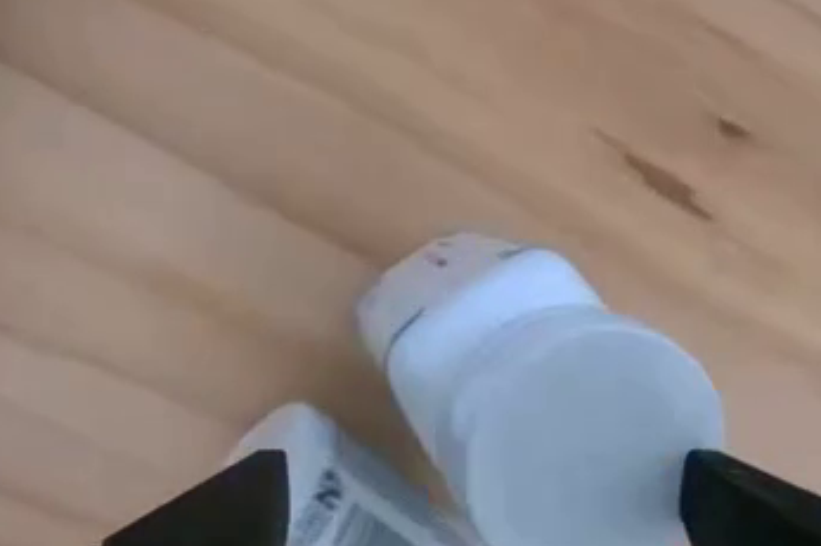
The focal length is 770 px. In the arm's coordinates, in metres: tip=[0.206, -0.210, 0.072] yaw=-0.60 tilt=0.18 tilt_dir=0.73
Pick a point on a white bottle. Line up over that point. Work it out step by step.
White bottle: pixel (561, 405)
Spot straight below the gripper: (496, 480)
Error right in the image ~ 0.008 m
Error up in the image ~ 0.011 m
Image right, in the arm's axes = (cos(yaw), sin(yaw)) = (cos(-0.60), sin(-0.60)) = (0.825, -0.565)
Image up, in the arm's axes = (-sin(yaw), cos(yaw)) = (0.565, 0.825)
Move = error right * image right + error up * image up = 0.008 * (0.825, -0.565) + 0.011 * (0.565, 0.825) = (0.013, 0.005) m
Target = tip + move = (0.206, -0.210) + (0.013, 0.005) = (0.219, -0.205) m
Distance to move = sqrt(0.013**2 + 0.005**2) = 0.014 m
Lined up to begin with (within 0.02 m)? 0.014 < 0.02, so yes
